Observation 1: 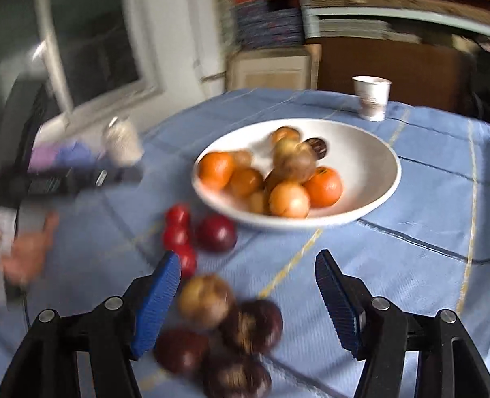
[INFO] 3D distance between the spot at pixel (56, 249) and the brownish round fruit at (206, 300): 0.259 metres
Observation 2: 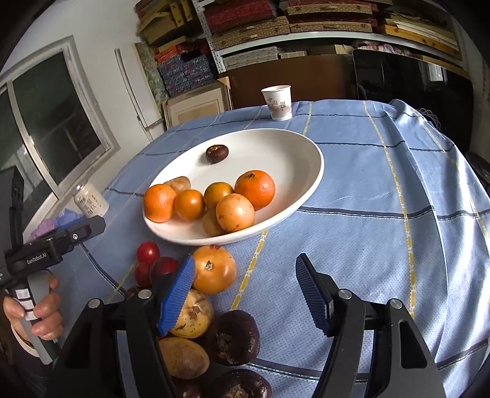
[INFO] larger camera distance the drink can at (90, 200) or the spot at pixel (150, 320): the drink can at (90, 200)
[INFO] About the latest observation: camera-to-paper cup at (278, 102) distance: 0.396 metres
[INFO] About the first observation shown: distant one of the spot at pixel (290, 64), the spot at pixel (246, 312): the spot at pixel (290, 64)
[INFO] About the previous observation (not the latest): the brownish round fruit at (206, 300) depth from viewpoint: 0.170 metres
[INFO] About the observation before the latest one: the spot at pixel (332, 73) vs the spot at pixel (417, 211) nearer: the spot at pixel (417, 211)
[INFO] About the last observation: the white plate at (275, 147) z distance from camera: 0.305 metres
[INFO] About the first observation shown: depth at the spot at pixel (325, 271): 0.098 metres
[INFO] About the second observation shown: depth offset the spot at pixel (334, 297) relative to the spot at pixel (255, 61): -0.946 metres
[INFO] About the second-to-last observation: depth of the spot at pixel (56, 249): 0.274 metres
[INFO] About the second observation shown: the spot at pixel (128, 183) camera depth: 0.417 metres
